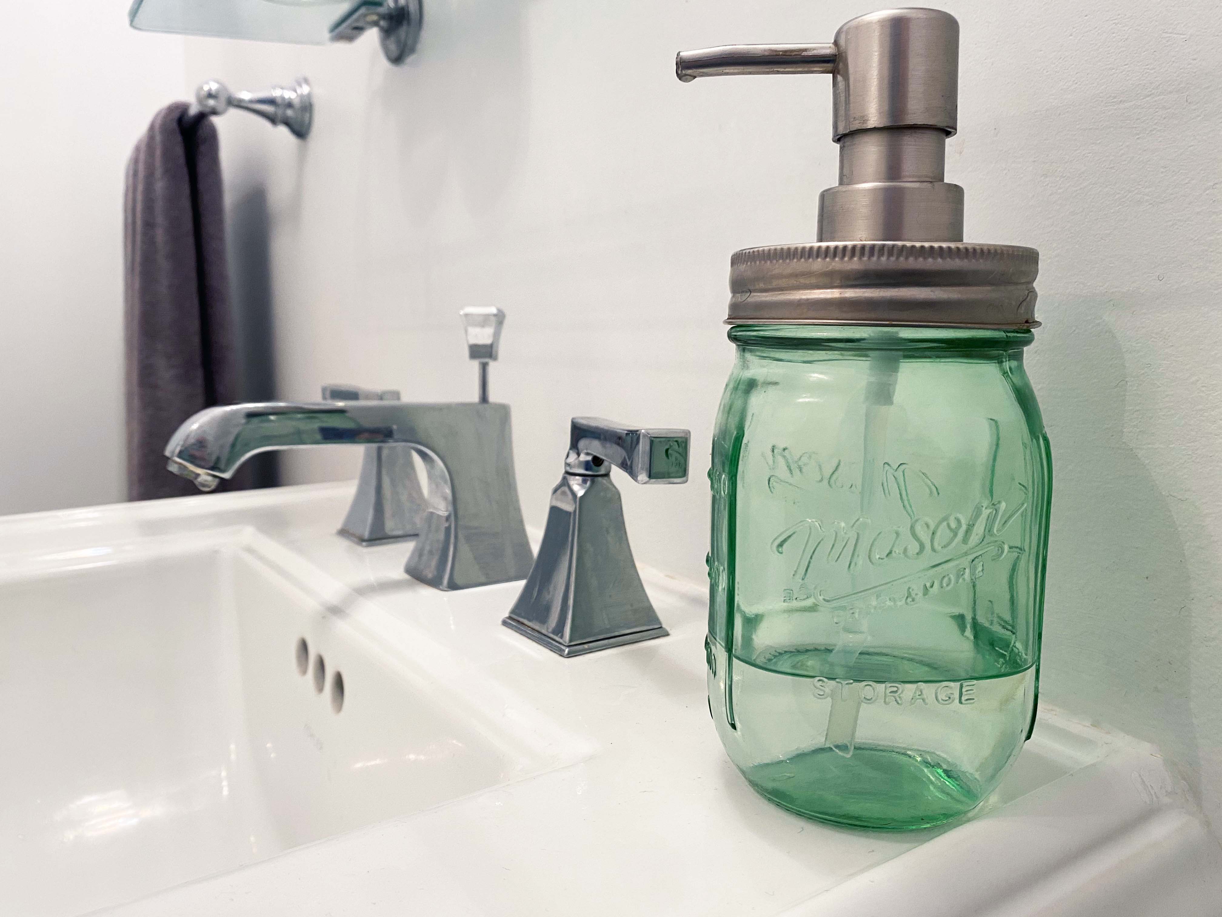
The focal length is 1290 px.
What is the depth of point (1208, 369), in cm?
32.3
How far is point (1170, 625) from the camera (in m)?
0.336
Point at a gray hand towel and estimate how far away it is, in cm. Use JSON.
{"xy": [175, 296], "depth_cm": 100.4}
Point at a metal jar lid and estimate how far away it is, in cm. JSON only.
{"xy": [885, 284], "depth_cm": 28.2}
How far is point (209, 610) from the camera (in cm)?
59.2
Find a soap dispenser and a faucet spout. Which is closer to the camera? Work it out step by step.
Soap dispenser: pixel (879, 467), depth ≈ 31.2 cm
Faucet spout: pixel (447, 456), depth ≈ 50.3 cm
Comparison: 31.2 < 50.3
Closer to the camera: soap dispenser
